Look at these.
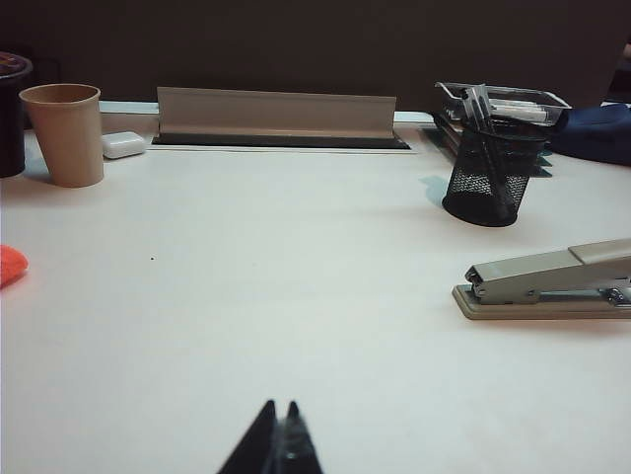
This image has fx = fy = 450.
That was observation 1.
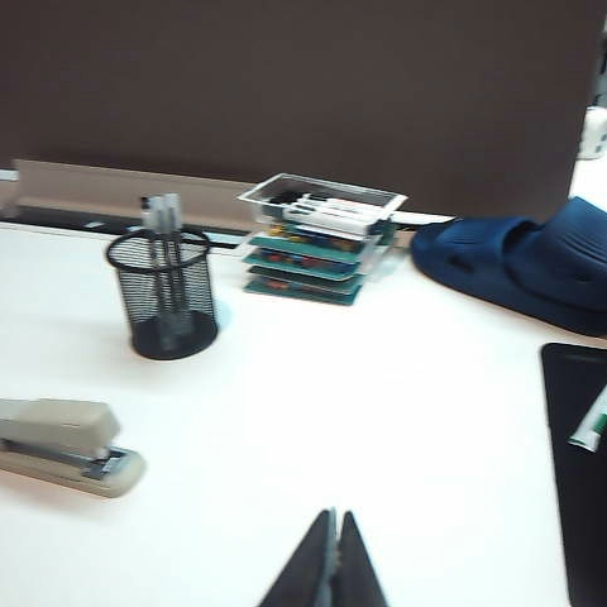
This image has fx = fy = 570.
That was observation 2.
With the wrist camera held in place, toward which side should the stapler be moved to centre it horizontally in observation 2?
right

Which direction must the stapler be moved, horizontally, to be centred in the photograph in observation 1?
left

